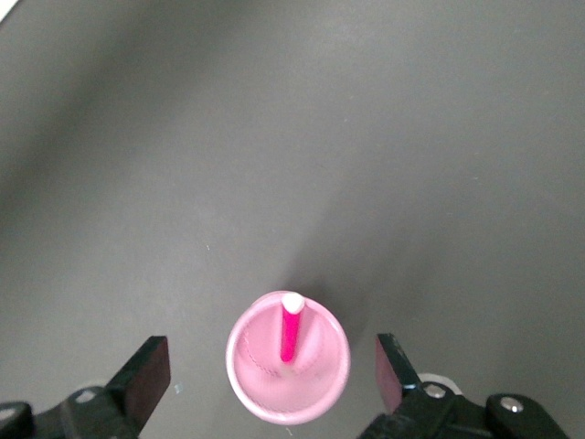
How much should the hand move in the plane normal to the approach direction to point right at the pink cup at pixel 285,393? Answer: It's 2 mm to the right and 88 mm down.
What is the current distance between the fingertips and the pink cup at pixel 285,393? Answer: My estimate: 146 mm.
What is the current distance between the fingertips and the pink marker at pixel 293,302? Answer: My estimate: 84 mm.
